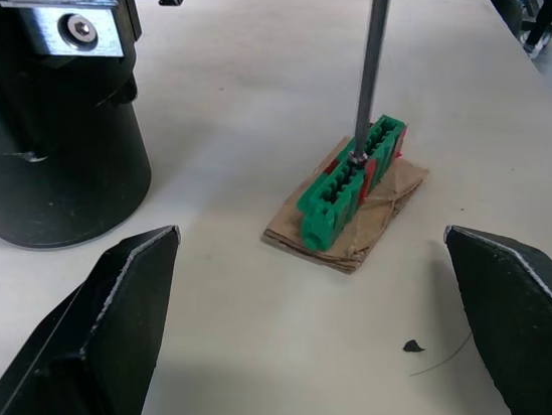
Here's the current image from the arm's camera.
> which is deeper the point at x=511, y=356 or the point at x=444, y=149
the point at x=444, y=149
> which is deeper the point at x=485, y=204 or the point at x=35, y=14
the point at x=485, y=204
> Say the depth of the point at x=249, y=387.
0.081 m
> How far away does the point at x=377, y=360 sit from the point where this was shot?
0.087 m
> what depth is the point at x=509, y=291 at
0.072 m
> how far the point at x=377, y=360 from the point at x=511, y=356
0.027 m
